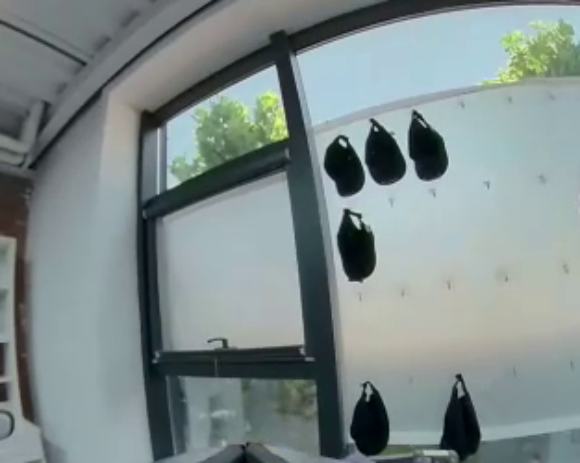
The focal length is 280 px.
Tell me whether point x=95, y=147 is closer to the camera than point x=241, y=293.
No

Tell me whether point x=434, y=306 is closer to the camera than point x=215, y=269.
Yes

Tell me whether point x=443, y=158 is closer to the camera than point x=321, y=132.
Yes

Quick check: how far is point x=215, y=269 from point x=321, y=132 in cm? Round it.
74 centimeters

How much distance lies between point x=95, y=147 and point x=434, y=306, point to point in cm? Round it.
176 centimeters

